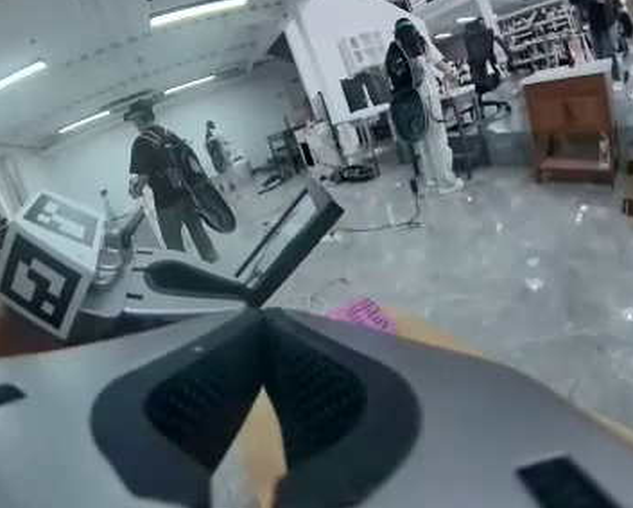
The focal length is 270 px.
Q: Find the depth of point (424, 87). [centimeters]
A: 195.5
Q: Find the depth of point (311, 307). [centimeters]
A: 165.0
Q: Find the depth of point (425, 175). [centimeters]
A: 248.5
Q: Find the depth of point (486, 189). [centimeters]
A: 211.7
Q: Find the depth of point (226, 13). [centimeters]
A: 281.0
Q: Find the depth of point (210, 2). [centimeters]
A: 189.9
